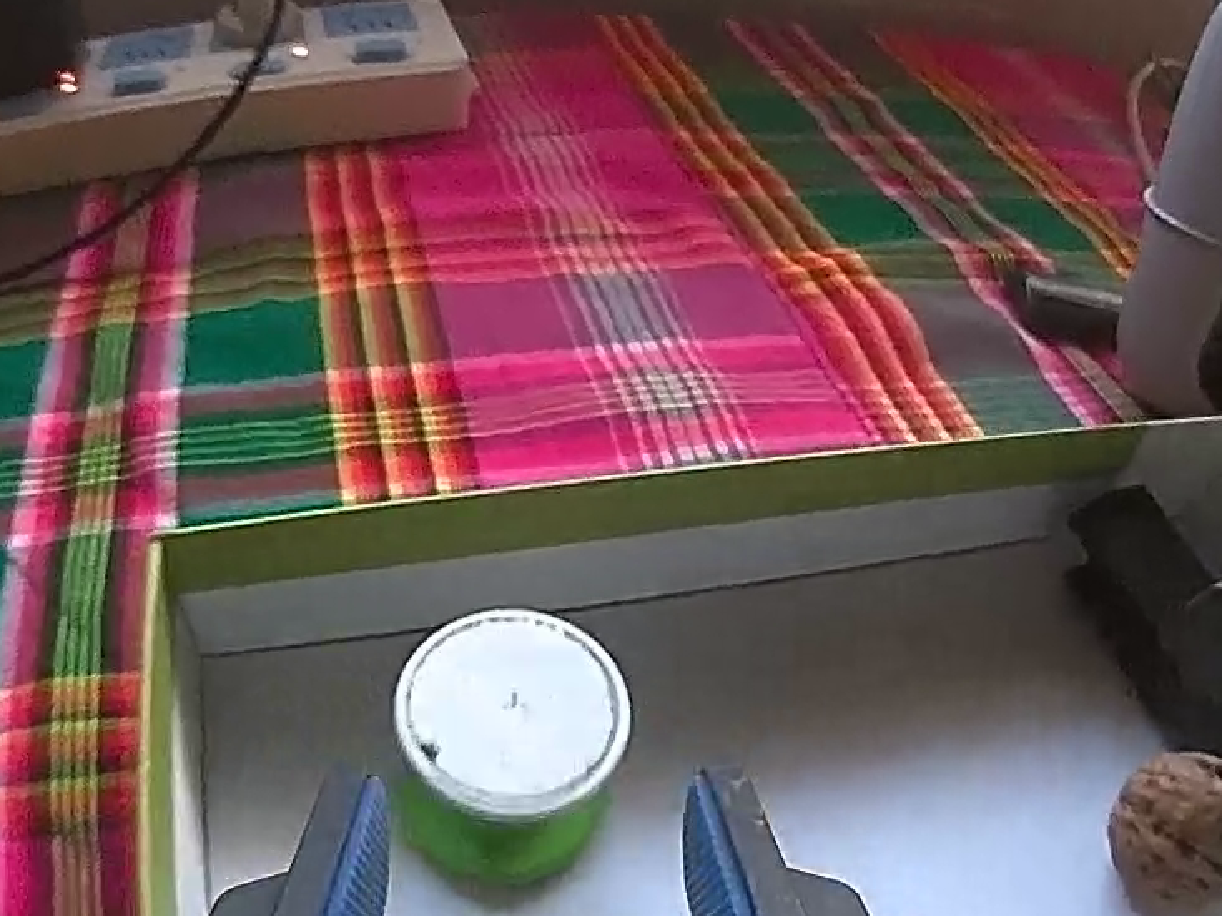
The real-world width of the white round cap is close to 3.4 cm.
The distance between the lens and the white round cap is 14.7 cm.
